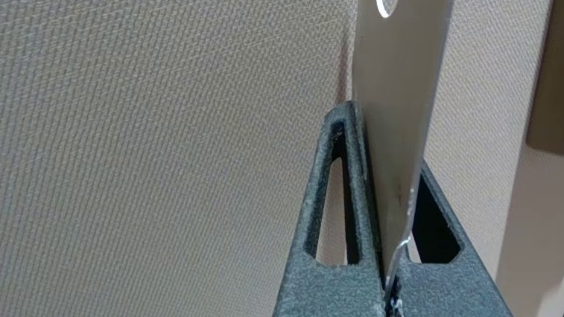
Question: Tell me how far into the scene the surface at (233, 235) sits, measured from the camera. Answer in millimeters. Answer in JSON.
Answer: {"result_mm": 170}

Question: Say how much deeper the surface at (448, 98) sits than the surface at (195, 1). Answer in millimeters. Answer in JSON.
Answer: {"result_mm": 62}

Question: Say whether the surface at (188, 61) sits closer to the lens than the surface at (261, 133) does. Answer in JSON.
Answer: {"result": true}

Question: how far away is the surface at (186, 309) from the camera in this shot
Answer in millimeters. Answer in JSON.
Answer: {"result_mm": 177}

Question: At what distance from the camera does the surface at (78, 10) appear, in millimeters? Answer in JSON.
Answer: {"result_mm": 112}

